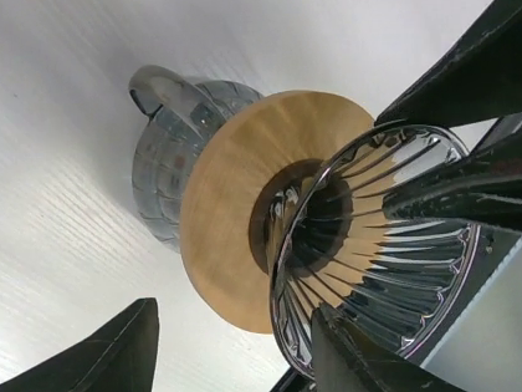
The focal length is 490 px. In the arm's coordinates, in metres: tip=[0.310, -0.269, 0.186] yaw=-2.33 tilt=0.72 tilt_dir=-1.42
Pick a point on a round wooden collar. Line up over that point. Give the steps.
Round wooden collar: pixel (229, 228)
Spot straight below the gripper: (101, 206)
Error right in the picture ~ 0.032 m
Error up in the picture ~ 0.007 m, after correcting for the viewing angle (in raw pixels, the point is below the landing spot)
Picture right, in the arm's axes = (cos(yaw), sin(yaw)) = (cos(-2.33), sin(-2.33)) = (-0.688, -0.725)
Picture up, in the arm's axes = (-sin(yaw), cos(yaw)) = (0.725, -0.688)
Move = error right * picture right + error up * picture up = 0.032 * (-0.688, -0.725) + 0.007 * (0.725, -0.688) = (-0.017, -0.028) m
New position = tip + move = (0.310, -0.269) + (-0.017, -0.028) = (0.293, -0.297) m
Length of the move = sqrt((-0.017)**2 + (-0.028)**2) = 0.033 m
Already lined up (within 0.02 m)? 0.033 >= 0.02, so no
